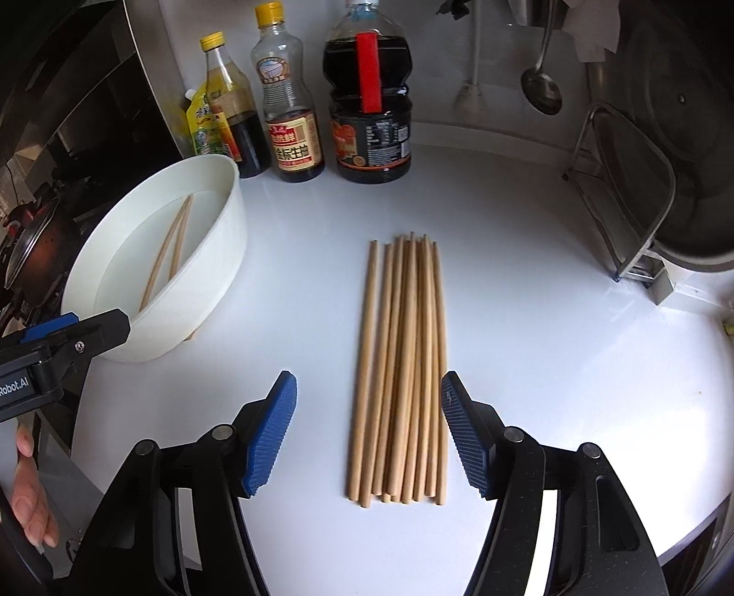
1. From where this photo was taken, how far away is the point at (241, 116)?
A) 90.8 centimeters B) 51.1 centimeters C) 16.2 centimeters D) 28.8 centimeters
D) 28.8 centimeters
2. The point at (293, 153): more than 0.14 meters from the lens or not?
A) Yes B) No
A) Yes
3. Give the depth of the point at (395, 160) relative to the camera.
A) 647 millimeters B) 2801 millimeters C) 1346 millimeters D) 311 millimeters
D) 311 millimeters
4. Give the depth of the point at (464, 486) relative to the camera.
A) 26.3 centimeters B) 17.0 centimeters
B) 17.0 centimeters
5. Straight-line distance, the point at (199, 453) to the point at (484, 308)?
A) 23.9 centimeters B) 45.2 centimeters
A) 23.9 centimeters
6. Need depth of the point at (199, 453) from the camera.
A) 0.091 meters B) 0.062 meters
B) 0.062 meters
